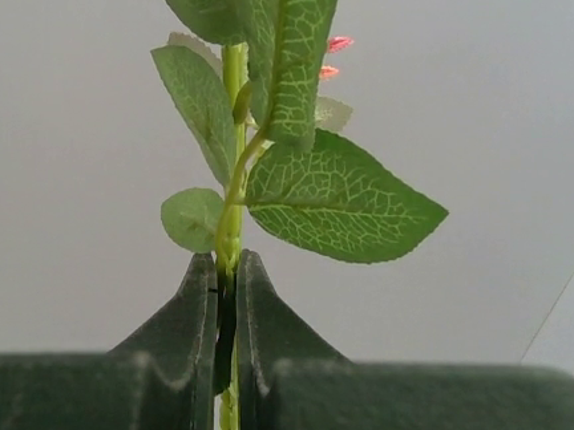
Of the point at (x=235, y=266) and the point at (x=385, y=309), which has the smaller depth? the point at (x=235, y=266)
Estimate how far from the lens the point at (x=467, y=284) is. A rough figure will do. around 61 centimetres
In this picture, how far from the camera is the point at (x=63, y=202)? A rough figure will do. around 51 centimetres
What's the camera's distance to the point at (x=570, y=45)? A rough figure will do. around 53 centimetres
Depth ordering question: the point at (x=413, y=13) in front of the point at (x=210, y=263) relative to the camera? no
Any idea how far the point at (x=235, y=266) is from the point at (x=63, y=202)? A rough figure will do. around 43 centimetres
